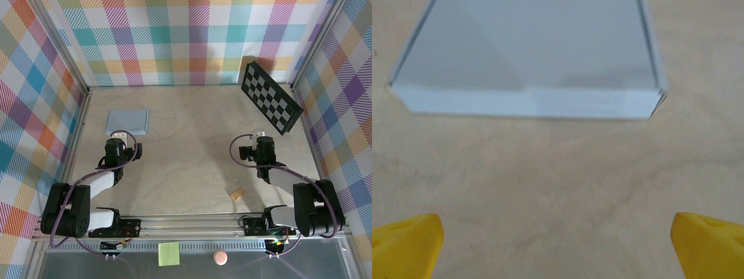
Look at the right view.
How far up or down in the gripper frame must the TCP shift to be aligned with the paper box at (529, 58) (m)?
Answer: Up: 0.052 meters.
Tell me if the paper box at (529, 58) is further right than the fingers.
Answer: No.
remaining gripper advance to the paper box at (529, 58) (m)?
Answer: 0.117 meters.
